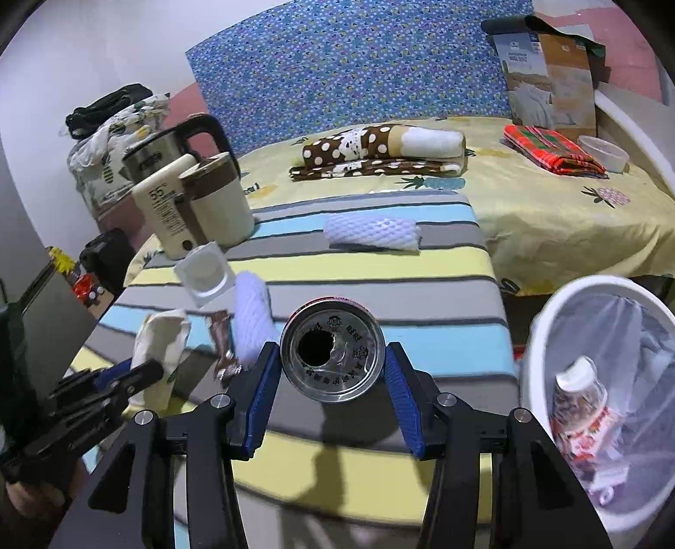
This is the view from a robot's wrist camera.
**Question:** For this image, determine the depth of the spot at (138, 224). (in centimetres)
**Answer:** 99.1 centimetres.

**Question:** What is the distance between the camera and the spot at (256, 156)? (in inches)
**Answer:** 48.7 inches.

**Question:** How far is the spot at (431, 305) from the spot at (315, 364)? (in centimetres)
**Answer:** 13.9 centimetres.

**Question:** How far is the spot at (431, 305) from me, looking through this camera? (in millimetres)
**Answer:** 220 millimetres.

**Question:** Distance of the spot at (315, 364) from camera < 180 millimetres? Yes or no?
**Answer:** Yes.

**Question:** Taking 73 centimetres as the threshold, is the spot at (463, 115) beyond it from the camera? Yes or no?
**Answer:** Yes.

